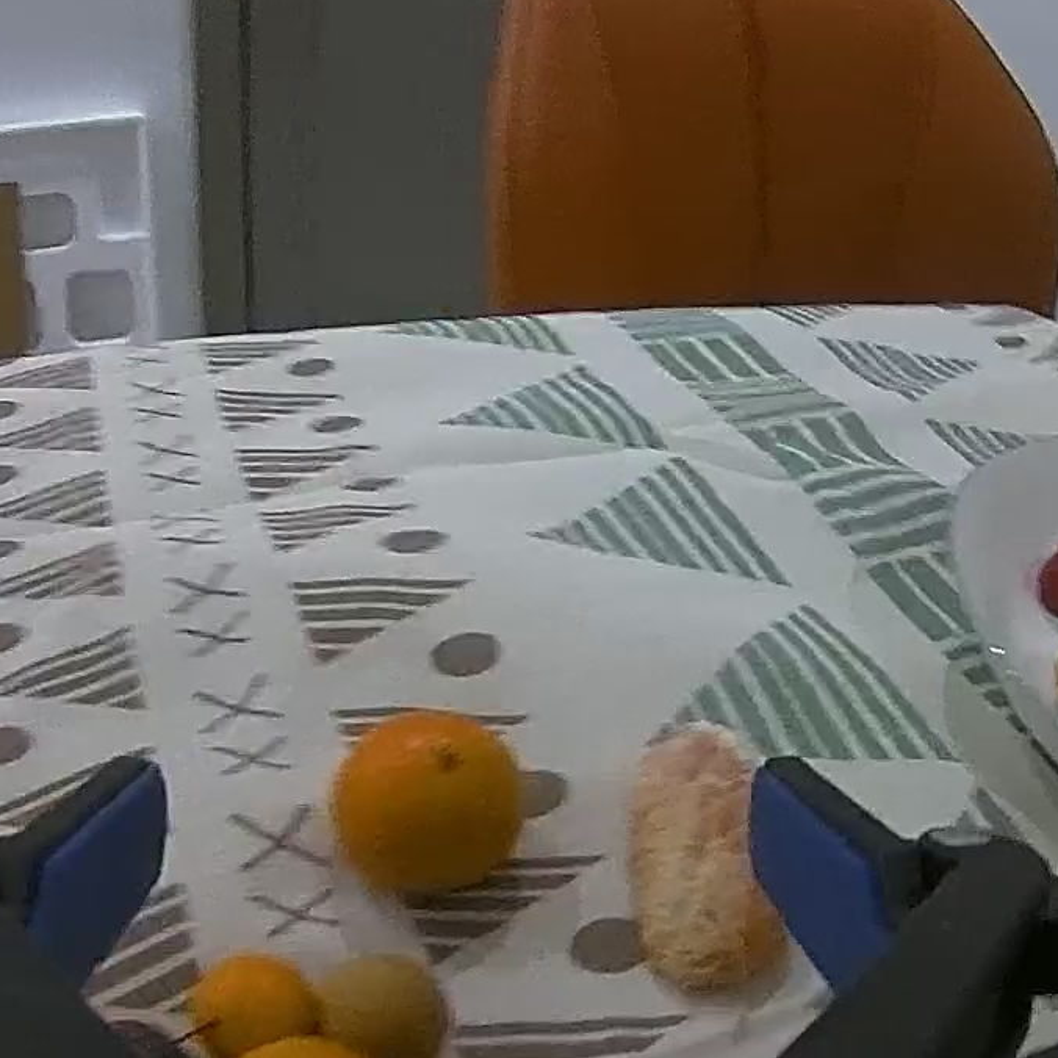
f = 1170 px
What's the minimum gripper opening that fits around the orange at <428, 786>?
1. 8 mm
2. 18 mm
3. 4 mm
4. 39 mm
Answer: 4
